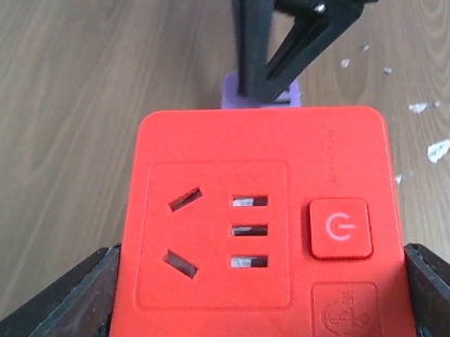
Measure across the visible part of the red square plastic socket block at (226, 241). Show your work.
Real size ≈ 5.7 cm
Edge pixels: (124, 241), (402, 241)
Size in the image = 402 − 124 = 278 px
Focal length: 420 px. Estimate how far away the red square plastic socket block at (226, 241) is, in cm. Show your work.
Depth = focal length × real size ÷ size in the image = 420 × 5.7 ÷ 278 = 8.6 cm
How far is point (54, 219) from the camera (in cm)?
25.6
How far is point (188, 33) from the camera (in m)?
0.331
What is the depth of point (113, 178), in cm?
27.0
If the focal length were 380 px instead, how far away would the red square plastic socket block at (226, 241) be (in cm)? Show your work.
Depth = focal length × real size ÷ size in the image = 380 × 5.7 ÷ 278 = 7.8 cm
